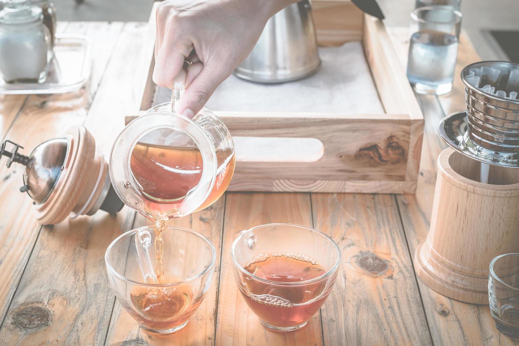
The glass coffee pitcher measures 114 mm across.
The true width of the glass cup at (160, 276) is 95 mm.
Measured from the camera, the farther of the white cloth in tray and the glass coffee pitcher is the white cloth in tray.
The straight-line distance between the glass cup at (160, 276) and the white cloth in tray at (304, 93) is 401 mm.
The range from the camera to the glass cup at (160, 276) is 847 mm.
